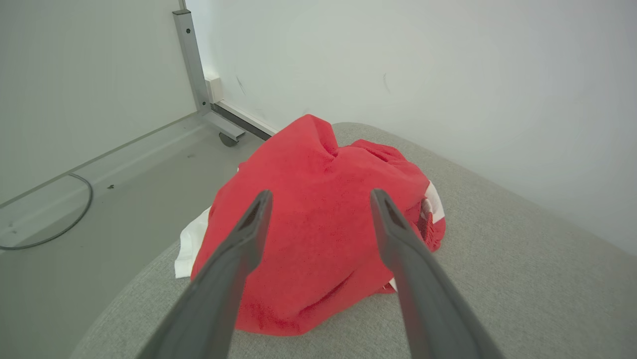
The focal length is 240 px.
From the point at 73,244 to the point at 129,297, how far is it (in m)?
0.693

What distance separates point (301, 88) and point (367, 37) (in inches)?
8.92

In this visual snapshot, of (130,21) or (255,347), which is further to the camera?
(130,21)

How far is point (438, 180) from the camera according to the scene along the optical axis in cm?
36.8

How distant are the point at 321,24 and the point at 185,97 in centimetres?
52.4

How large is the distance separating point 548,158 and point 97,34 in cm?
107.3

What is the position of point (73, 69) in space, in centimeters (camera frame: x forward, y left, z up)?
(54.1, 58.3, 29.0)

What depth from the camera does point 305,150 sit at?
0.218 meters

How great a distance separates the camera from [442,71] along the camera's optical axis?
473mm

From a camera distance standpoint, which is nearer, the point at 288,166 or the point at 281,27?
the point at 288,166

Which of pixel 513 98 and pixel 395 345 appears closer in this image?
pixel 395 345

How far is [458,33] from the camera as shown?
426 millimetres

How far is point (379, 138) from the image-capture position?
445mm

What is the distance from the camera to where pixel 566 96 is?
1.273 feet

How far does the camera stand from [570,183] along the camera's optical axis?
450mm

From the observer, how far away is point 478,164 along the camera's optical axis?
1.740ft

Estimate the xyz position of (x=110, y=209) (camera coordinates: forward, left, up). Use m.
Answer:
(0.766, 0.680, -0.062)
